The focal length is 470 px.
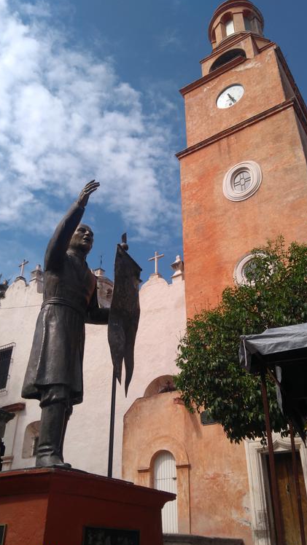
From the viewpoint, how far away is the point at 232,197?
1440 centimetres

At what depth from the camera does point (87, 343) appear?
18337 mm

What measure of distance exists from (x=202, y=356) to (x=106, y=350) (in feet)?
29.0

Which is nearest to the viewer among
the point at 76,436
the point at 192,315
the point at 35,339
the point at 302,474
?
the point at 35,339

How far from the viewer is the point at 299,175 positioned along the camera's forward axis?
13242mm

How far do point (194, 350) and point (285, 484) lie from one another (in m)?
3.94

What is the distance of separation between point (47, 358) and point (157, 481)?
33.1 feet

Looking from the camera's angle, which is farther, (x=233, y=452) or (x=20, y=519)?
(x=233, y=452)

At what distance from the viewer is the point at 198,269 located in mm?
14118

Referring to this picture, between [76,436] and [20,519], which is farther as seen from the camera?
[76,436]

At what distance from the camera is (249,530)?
10.2 m

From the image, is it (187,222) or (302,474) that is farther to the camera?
(187,222)

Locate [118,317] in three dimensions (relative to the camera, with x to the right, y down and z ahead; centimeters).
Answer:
(-32, 42, 432)

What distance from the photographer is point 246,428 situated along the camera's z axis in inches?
335

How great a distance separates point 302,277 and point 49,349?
6.28 meters

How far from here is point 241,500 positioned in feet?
34.9

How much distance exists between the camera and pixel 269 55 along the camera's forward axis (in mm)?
16203

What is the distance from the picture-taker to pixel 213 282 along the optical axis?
44.6 feet

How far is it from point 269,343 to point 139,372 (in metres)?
12.2

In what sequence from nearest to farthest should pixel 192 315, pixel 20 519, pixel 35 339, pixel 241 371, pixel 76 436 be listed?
pixel 20 519 → pixel 35 339 → pixel 241 371 → pixel 192 315 → pixel 76 436

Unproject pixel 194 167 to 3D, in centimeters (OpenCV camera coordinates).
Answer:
(141, -363, 1609)

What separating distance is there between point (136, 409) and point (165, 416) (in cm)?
97

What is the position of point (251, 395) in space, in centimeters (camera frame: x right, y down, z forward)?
(170, 212, 805)
